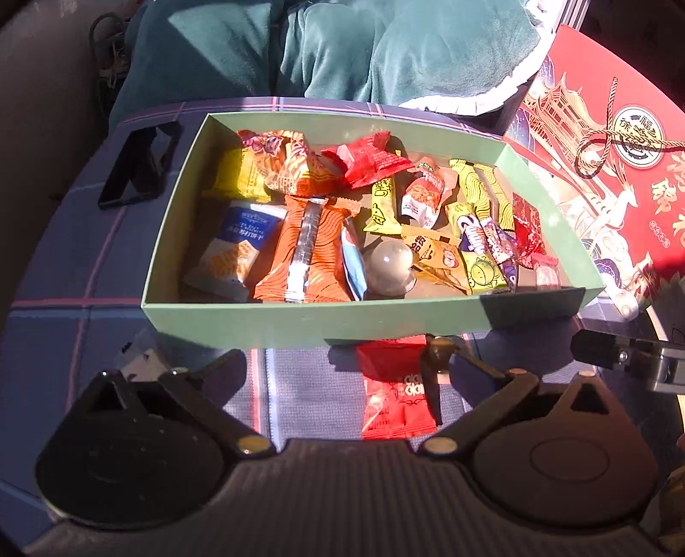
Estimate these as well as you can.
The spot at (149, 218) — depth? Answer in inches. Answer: 10.3 in
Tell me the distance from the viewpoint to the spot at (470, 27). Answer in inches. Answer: 13.8 in
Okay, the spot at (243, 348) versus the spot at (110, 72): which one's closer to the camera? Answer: the spot at (243, 348)
